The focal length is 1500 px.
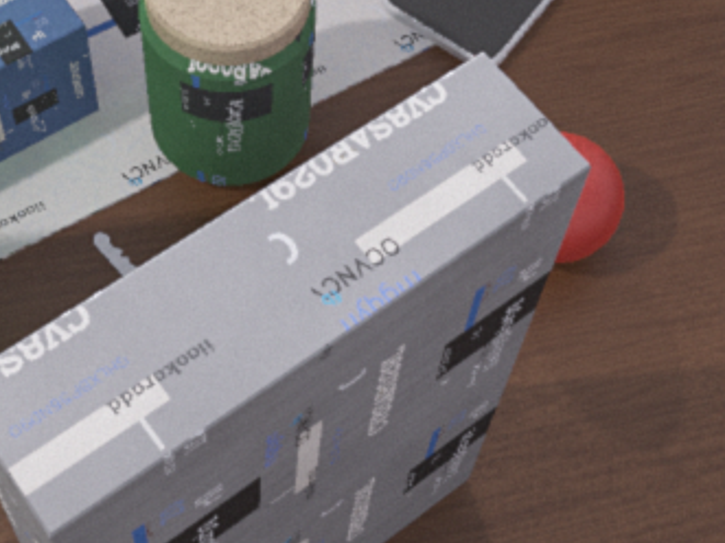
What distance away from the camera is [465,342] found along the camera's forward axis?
0.489 meters

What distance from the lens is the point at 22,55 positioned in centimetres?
67.1

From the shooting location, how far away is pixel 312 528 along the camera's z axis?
0.551 metres

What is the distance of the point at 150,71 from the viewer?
674 mm

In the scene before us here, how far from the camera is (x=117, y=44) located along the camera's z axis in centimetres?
76.5

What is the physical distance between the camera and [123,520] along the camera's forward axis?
0.399 metres

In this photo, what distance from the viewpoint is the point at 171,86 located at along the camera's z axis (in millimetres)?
662
